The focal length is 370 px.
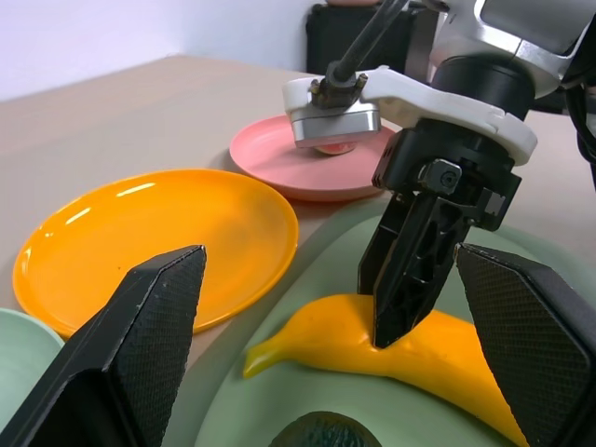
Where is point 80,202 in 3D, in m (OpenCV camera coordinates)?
(-0.173, -0.018, 0.290)

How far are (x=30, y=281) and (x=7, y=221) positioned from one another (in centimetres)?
13.0

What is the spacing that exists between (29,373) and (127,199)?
0.163 m

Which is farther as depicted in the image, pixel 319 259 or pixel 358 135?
pixel 319 259

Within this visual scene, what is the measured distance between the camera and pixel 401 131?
154 mm

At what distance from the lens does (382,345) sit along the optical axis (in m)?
0.159

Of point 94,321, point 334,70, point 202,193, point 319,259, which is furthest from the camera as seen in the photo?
point 202,193

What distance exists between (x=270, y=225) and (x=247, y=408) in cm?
13.6

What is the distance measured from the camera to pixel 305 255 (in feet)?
0.840

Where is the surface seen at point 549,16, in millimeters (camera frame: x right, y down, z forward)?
(96, -80, 138)

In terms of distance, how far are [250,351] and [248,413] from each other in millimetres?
27

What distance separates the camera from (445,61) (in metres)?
0.159

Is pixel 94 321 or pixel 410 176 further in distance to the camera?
pixel 410 176

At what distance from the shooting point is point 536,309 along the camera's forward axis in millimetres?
68

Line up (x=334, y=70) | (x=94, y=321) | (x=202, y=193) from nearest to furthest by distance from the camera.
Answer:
(x=94, y=321), (x=334, y=70), (x=202, y=193)

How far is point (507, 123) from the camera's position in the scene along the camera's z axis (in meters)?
0.142

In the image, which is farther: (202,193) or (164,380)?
(202,193)

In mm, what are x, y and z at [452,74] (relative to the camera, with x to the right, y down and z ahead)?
(66, -64, 154)

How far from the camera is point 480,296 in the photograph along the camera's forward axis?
0.090m

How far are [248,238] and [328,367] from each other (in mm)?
129

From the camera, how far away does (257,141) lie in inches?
16.29

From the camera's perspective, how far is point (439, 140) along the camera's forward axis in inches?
5.90

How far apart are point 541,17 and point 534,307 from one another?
0.128 metres
